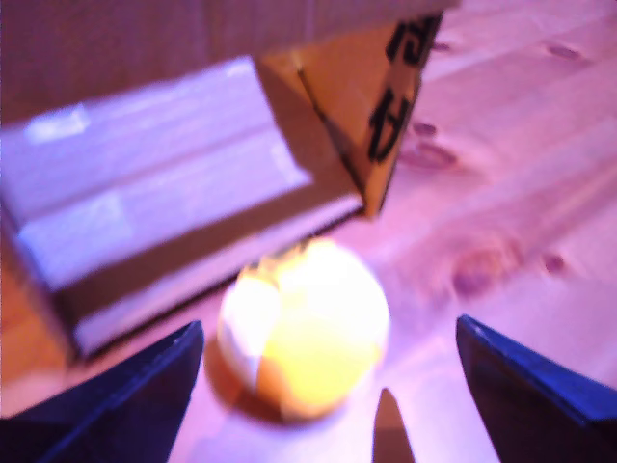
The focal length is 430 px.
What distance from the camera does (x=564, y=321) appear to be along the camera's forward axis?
0.619ft

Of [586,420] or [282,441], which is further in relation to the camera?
[282,441]

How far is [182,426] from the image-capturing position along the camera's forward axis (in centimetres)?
14.7

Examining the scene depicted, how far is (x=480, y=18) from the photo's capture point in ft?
1.234

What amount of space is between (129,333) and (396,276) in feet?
0.370

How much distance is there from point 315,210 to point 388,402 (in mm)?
91

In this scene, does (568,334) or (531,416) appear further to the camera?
(568,334)

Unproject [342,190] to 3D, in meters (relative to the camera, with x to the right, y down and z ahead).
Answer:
(0.015, -0.022, 0.215)

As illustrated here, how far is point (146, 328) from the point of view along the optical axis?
0.551 ft

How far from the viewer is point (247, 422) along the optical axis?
0.492 ft

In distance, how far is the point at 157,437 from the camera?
0.330 feet

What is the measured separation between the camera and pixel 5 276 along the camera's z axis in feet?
0.572

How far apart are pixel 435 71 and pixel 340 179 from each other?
0.150m

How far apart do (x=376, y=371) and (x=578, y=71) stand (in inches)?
11.93

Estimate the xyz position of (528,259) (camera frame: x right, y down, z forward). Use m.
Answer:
(0.104, 0.012, 0.209)

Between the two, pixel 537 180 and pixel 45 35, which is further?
pixel 537 180

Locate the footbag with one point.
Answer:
(304, 329)

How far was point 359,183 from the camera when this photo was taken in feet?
0.704
